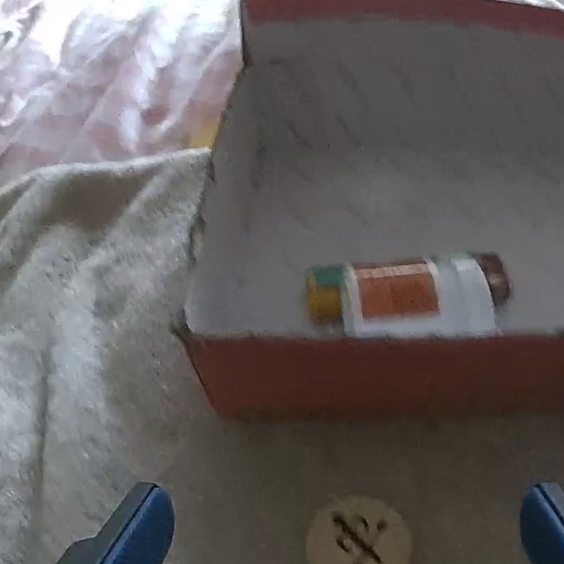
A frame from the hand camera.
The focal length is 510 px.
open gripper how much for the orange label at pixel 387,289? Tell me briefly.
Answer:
About 2.3 cm, judging by the image.
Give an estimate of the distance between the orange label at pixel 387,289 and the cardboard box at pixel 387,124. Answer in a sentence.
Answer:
I'd say 14.5 cm.
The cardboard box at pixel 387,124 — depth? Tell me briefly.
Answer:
Close to 25.2 cm.
